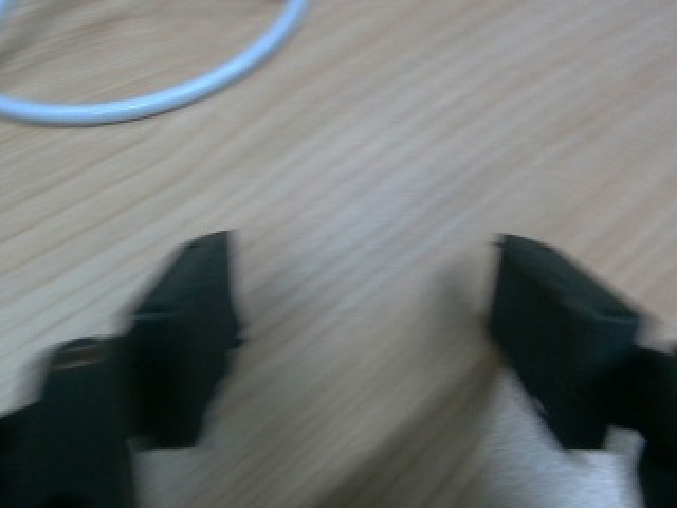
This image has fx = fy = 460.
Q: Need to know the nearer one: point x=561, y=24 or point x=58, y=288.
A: point x=58, y=288
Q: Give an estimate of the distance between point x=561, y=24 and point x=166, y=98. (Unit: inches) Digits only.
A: 5.7
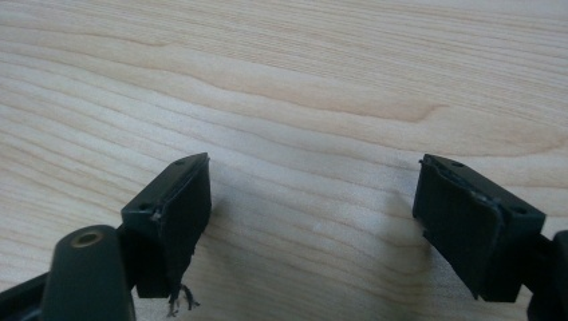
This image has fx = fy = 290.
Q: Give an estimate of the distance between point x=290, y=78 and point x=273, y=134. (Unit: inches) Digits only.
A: 1.2
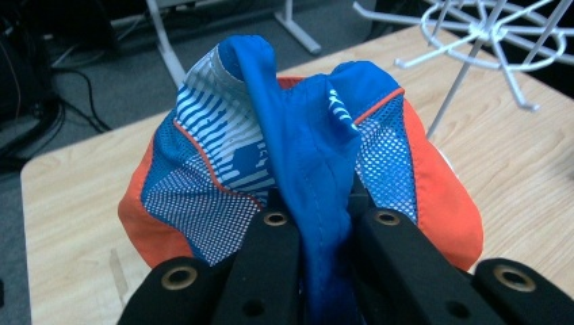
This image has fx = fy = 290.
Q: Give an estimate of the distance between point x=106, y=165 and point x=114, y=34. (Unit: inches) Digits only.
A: 50.5
